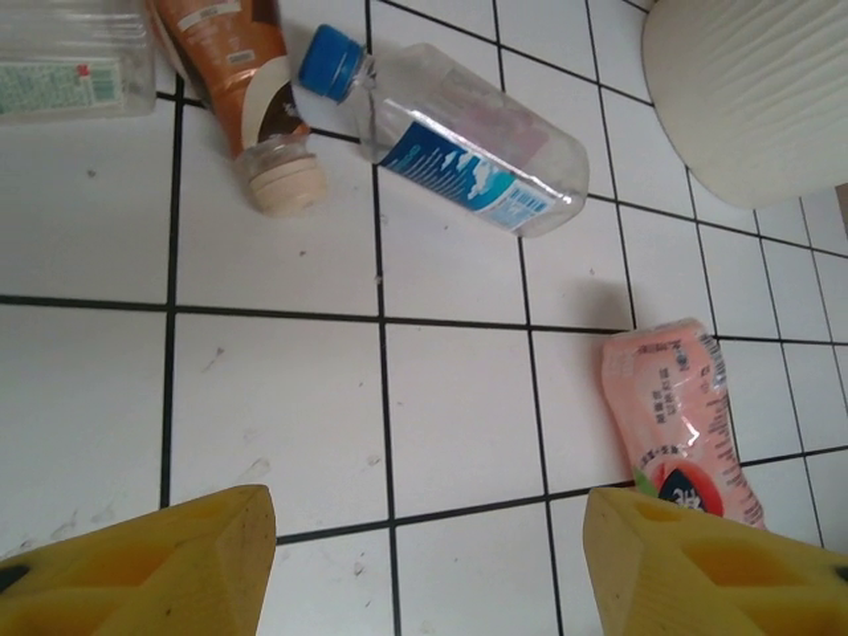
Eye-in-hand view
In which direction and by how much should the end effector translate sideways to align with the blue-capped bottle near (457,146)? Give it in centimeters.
1.5 cm right
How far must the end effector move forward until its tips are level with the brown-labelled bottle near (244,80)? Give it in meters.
~0.170 m
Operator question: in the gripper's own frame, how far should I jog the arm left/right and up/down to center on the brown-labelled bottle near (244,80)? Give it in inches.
3.0 in left; 2.6 in up
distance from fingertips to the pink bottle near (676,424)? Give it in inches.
~9.8 in
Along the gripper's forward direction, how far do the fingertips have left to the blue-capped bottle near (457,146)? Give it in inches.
~7.8 in
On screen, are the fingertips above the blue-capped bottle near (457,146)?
no
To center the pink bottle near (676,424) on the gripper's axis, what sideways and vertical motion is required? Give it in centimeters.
14.3 cm right; 11.2 cm down
